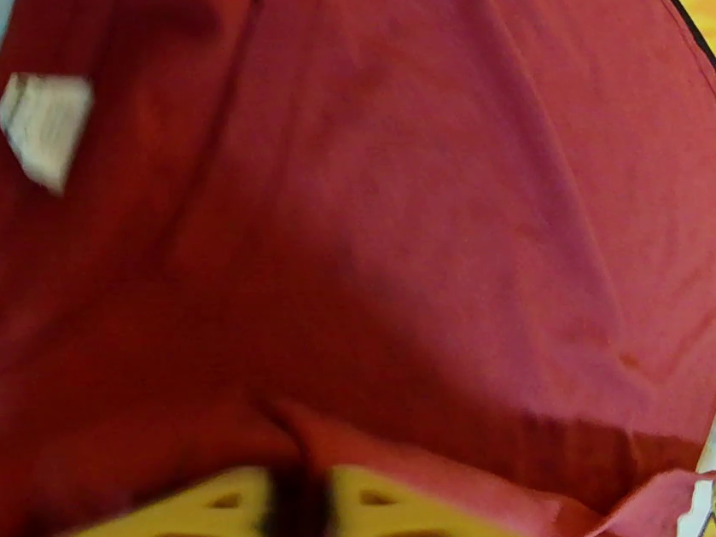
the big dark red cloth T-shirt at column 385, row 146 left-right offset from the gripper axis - Right 4.5 cm.
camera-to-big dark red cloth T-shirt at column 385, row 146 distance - 18.8 cm.
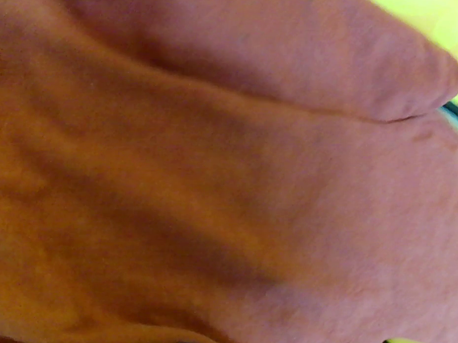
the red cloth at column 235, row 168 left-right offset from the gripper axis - Left 0.6 cm.
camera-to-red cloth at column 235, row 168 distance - 11.3 cm.
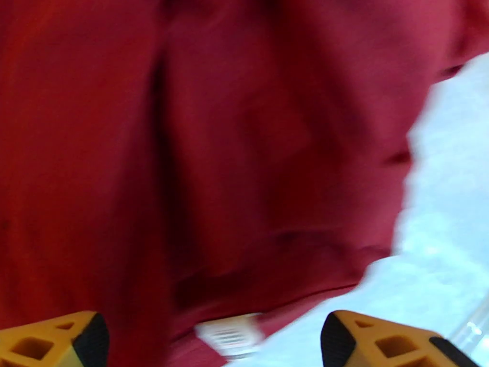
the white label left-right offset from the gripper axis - Right 1.7 cm.
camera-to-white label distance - 12.7 cm.
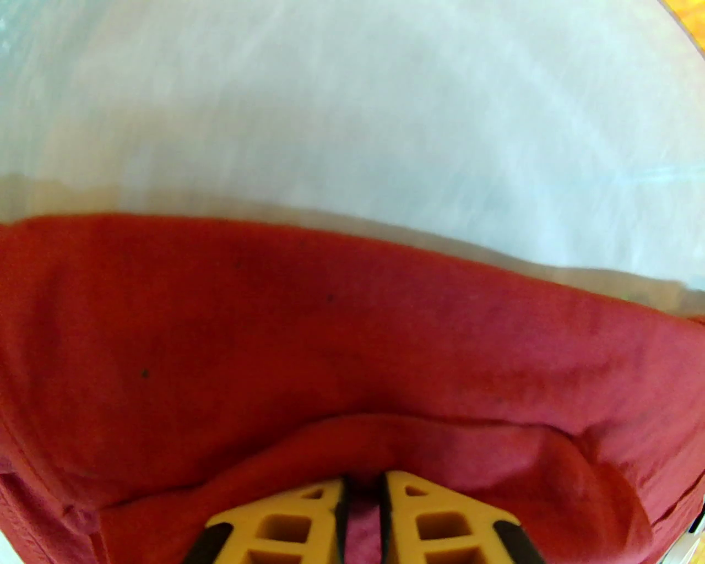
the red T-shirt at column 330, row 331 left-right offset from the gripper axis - Right 0.1 cm.
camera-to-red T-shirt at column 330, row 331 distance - 8.5 cm.
